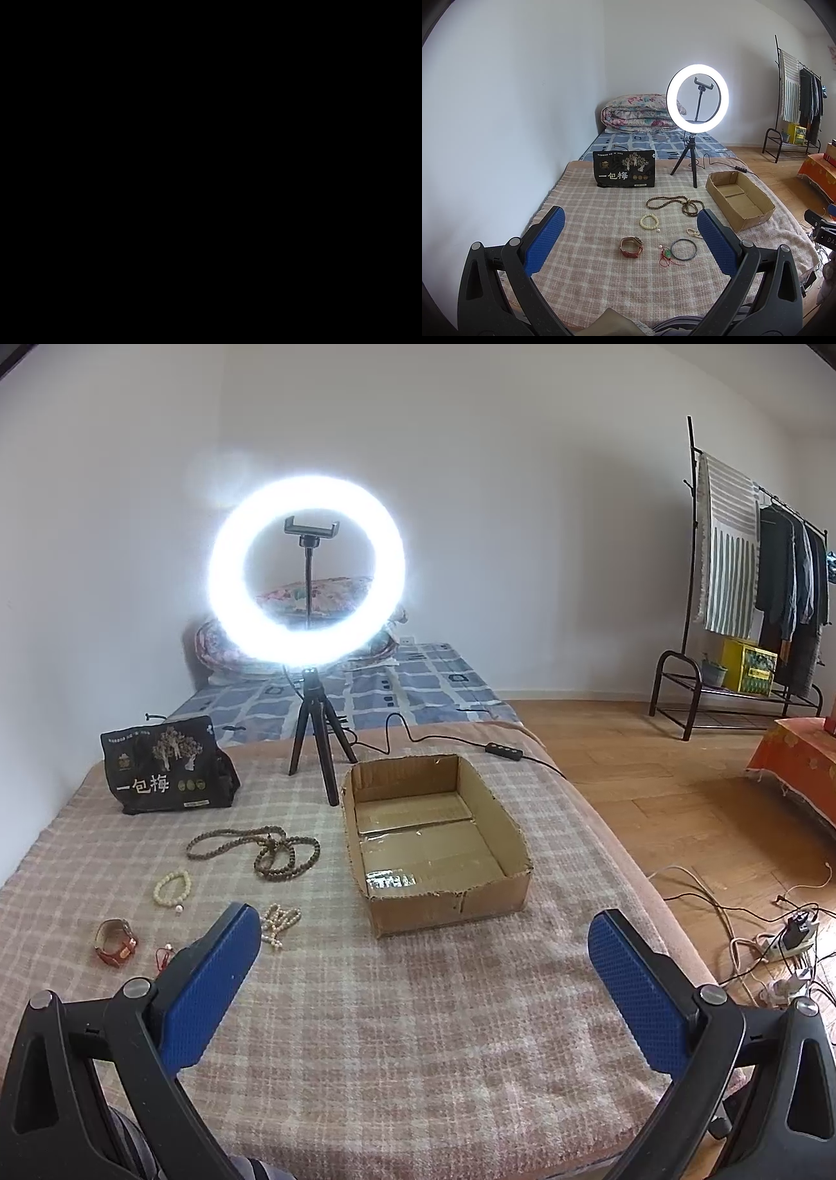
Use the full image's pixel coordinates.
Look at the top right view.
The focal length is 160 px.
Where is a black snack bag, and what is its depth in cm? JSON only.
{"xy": [624, 168], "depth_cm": 61.0}
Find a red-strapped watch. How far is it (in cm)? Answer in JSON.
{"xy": [631, 246], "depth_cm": 38.0}
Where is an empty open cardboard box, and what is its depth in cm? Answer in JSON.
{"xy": [738, 200], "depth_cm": 48.3}
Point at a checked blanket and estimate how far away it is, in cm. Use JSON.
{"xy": [582, 206], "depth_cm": 52.4}
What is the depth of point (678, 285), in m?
0.263
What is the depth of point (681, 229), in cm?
41.8
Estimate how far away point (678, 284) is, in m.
0.267
